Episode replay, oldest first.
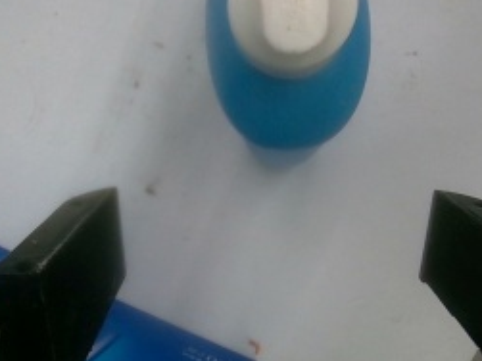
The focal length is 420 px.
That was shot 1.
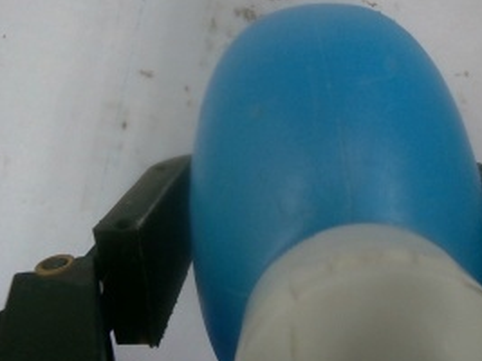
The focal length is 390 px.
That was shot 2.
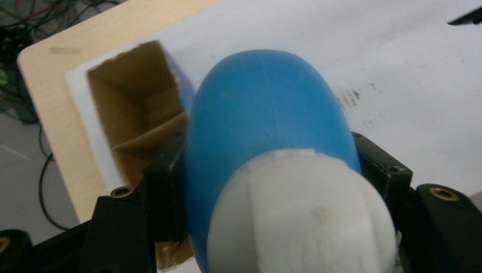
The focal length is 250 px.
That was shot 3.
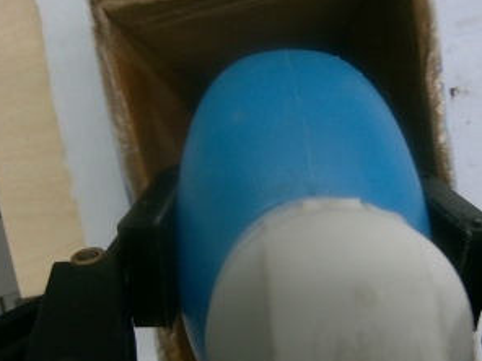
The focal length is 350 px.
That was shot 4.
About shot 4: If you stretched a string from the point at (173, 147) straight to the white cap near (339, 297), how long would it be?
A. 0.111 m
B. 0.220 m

A

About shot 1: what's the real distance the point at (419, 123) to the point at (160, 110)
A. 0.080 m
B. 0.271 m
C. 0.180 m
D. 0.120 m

C

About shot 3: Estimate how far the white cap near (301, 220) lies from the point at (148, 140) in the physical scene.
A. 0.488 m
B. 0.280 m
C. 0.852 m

B

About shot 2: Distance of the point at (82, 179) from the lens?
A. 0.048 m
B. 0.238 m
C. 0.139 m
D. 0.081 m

B

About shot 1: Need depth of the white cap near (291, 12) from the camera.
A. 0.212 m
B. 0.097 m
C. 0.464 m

B

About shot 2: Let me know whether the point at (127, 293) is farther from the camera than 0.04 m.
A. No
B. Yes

B

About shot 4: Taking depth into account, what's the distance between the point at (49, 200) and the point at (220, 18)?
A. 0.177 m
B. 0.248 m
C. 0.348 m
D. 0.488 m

B

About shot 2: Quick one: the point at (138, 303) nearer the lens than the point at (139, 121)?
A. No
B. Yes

B

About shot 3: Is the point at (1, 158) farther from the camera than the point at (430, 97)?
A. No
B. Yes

B

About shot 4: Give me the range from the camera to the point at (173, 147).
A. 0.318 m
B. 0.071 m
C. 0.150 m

C

